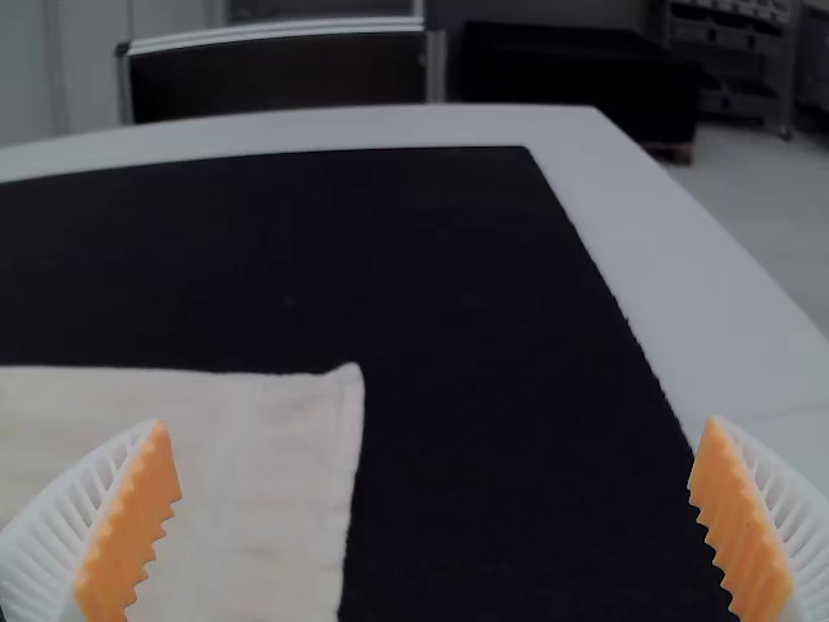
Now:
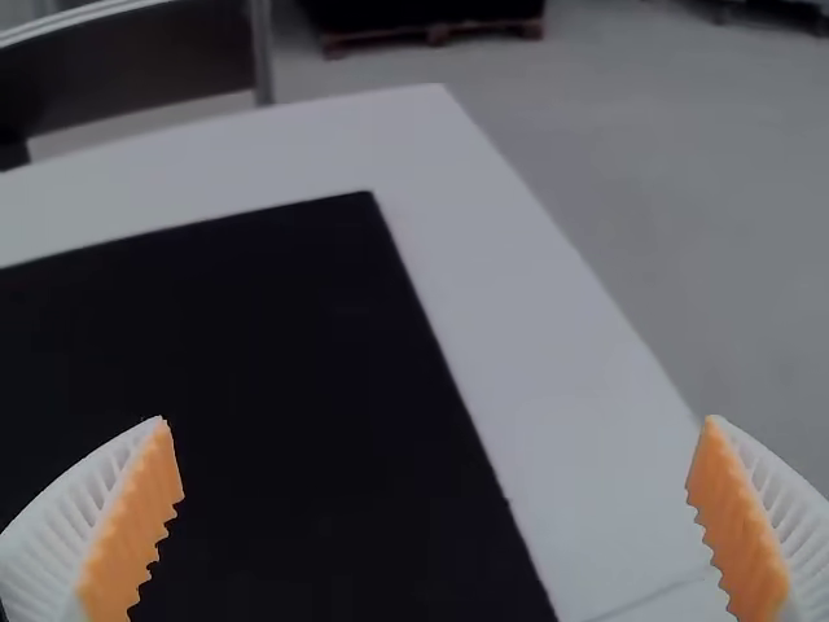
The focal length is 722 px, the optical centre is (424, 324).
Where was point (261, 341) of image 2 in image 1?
[419, 207]
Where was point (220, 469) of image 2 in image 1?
[365, 266]
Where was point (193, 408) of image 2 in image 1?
[348, 234]
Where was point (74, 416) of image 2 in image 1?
[230, 232]
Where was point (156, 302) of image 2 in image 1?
[325, 181]
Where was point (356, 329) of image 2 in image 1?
[506, 209]
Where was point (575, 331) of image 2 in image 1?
[697, 240]
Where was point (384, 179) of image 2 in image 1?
[539, 147]
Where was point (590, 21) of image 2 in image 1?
[736, 155]
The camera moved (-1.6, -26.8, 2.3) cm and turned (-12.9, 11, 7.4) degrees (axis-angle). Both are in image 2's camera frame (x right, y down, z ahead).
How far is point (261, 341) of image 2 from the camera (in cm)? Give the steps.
In image 1: (419, 207)
Lens distortion: small
Corrected for the turn = (419, 207) rotated by (12.9, -11, -7.4) degrees = (245, 37)
Disparity in y = 37 - 341 = -304 px
Pixels from centre = 37 - 324 = -287 px
Depth = (focal length * move down - pixels from centre * move ahead) / disparity = (722 * (-26.8) - (-287) * 2.3) / (-304) = (-19349.6 - (-660.1)) / (-304) = -18689.5 / (-304) = 61.5 cm
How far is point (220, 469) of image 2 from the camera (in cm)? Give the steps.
In image 1: (365, 266)
Lens distortion: too large to triangulate
Estimated depth ≈ 51.1 cm
